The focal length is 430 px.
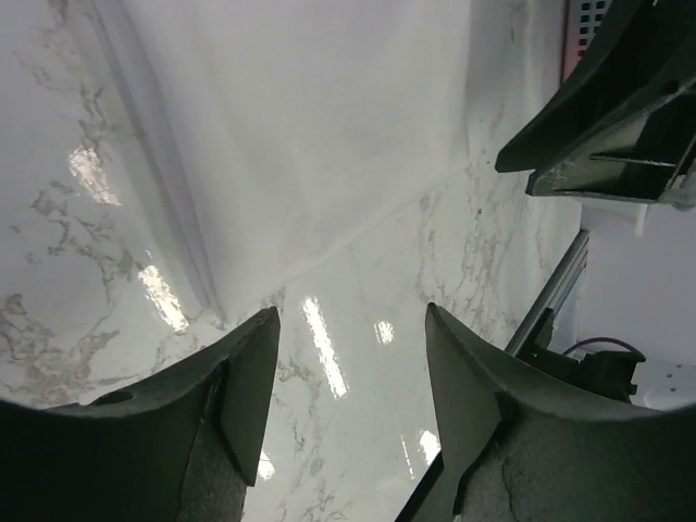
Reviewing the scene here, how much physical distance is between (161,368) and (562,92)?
26.5 centimetres

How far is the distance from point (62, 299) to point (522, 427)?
0.147m

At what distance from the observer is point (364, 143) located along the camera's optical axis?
0.242 metres

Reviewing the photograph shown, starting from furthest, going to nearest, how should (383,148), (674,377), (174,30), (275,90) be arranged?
(674,377), (383,148), (275,90), (174,30)

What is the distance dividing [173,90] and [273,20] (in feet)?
0.186

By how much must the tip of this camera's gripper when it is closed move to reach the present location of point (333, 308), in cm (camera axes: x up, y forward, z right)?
(-0.9, 10.6, -1.1)

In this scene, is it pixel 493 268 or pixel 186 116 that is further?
pixel 493 268

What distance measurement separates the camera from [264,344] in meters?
0.127

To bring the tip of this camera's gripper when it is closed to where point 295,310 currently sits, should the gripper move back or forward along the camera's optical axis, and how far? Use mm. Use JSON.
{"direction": "forward", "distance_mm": 81}

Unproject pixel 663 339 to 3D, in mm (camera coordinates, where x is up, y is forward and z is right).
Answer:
(-144, 786, 577)

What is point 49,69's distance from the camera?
12.5 centimetres

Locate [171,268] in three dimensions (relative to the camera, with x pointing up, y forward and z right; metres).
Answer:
(-0.002, 0.170, -0.073)

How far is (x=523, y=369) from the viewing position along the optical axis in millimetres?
91

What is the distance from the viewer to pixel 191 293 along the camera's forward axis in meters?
0.180

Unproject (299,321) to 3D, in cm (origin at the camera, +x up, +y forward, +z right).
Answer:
(-3.2, 23.5, -3.0)

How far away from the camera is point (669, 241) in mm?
694

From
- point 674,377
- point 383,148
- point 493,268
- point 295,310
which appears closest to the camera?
point 295,310

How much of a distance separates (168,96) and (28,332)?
9.3 centimetres

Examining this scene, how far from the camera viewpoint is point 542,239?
0.555 meters

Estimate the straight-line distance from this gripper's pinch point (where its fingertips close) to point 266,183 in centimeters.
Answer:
8.2

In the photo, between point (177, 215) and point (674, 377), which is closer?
point (177, 215)

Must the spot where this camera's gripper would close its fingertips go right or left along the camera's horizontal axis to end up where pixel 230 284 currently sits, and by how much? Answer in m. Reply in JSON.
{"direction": "left", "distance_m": 0.055}

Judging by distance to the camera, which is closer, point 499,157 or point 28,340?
point 28,340

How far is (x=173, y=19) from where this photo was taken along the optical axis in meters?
0.149

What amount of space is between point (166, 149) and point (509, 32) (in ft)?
1.023

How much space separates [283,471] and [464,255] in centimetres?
23.1

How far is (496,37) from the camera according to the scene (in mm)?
334
